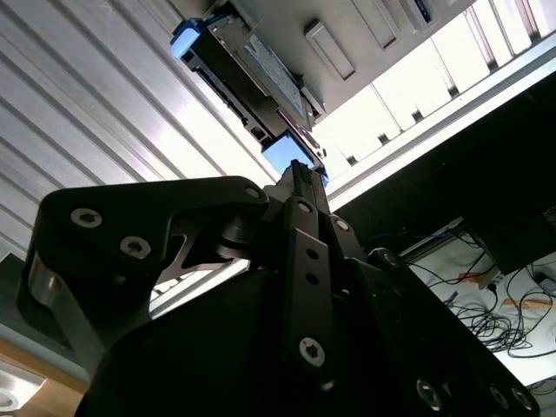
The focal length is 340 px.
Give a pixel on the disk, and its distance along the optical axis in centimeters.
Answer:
(252, 74), 18.3 centimeters

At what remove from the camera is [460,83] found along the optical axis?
329mm

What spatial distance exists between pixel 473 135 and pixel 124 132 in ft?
3.861

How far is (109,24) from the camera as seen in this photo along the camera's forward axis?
30.4 centimetres

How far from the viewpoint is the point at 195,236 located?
4.05 inches

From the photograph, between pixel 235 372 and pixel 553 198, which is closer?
pixel 235 372

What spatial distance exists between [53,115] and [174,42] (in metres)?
0.257

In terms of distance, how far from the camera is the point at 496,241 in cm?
102.8

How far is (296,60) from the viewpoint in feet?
1.017

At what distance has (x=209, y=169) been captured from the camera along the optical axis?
0.380 meters

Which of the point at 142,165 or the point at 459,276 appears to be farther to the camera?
the point at 459,276

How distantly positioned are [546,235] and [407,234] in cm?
41.3

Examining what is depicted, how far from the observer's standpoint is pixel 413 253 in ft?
4.196

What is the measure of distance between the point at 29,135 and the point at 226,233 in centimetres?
35.8

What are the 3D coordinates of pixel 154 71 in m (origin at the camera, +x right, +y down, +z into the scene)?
(-0.117, -0.128, 0.325)

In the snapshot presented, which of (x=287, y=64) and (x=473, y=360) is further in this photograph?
(x=287, y=64)

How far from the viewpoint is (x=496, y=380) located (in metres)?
0.076

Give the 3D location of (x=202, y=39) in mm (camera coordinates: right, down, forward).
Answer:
(-37, -83, 170)
